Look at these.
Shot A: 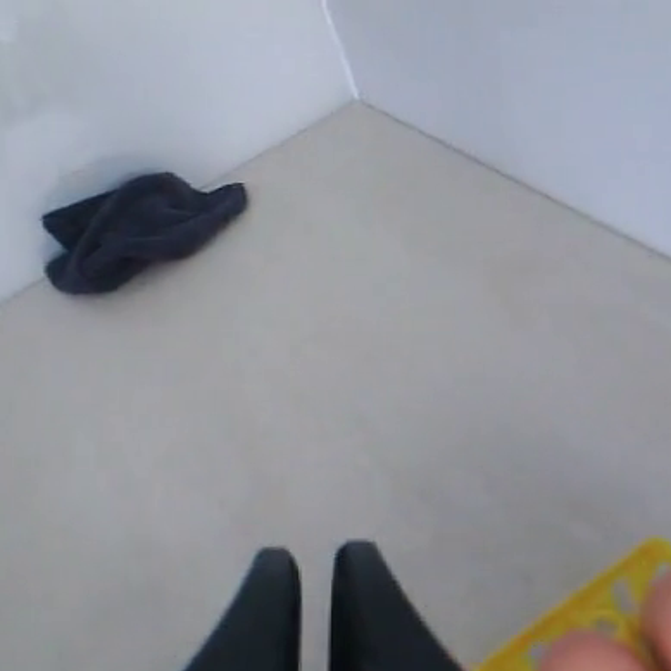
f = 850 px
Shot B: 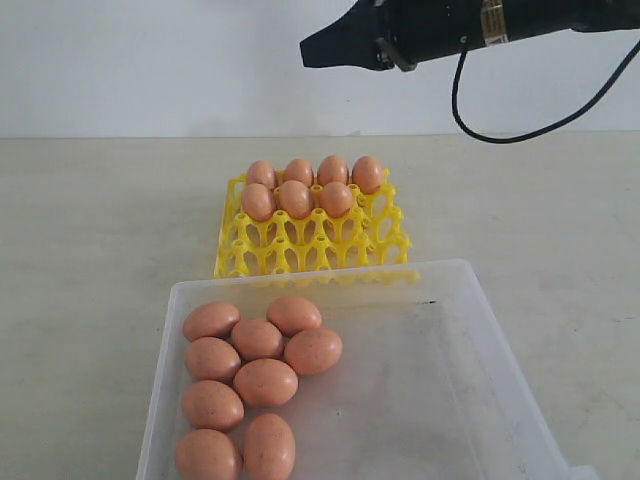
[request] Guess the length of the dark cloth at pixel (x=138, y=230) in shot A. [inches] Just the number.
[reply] 8.4
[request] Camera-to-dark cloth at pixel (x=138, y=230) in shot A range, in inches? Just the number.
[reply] 31.5
